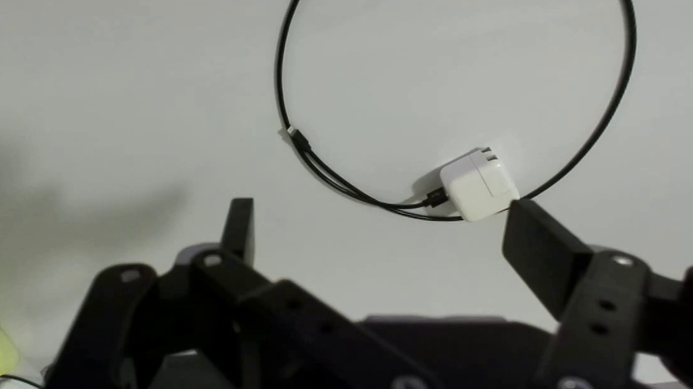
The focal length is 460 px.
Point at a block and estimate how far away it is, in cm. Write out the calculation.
Pixel: (478, 186)
Edge pixels: (463, 156), (493, 213)
Span in pixels = √((493 − 463)² + (213 − 156)²) = 64 px
True span ≈ 5.1 cm
Distance from the camera = focal length × true span / span in pixels = 460 × 5.1 / 64 = 36.7 cm
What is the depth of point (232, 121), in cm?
37.1
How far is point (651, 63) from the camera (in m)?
0.34
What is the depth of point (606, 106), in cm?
35.4
